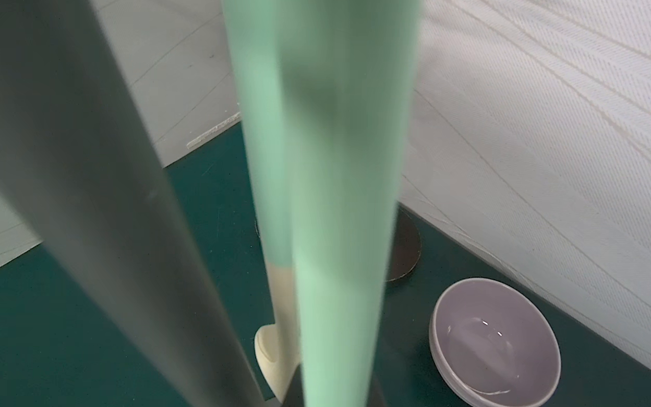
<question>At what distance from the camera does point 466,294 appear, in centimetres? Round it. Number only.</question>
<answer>38</answer>
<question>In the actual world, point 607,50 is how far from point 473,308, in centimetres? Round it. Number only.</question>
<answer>25</answer>
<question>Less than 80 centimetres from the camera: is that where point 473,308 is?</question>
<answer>Yes</answer>
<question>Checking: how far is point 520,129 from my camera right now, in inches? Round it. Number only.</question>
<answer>14</answer>
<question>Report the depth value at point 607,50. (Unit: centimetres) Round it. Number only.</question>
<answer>28</answer>
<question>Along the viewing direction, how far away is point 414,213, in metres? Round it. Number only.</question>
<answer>0.52</answer>
